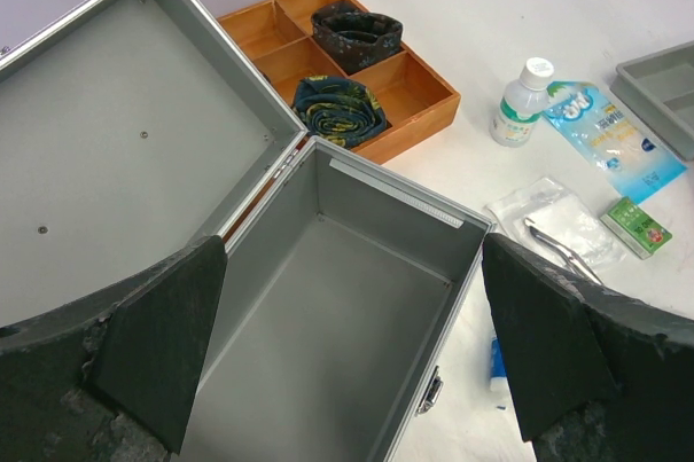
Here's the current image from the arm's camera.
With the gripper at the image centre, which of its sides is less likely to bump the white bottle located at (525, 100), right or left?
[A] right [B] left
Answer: B
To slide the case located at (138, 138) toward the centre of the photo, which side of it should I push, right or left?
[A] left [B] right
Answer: A
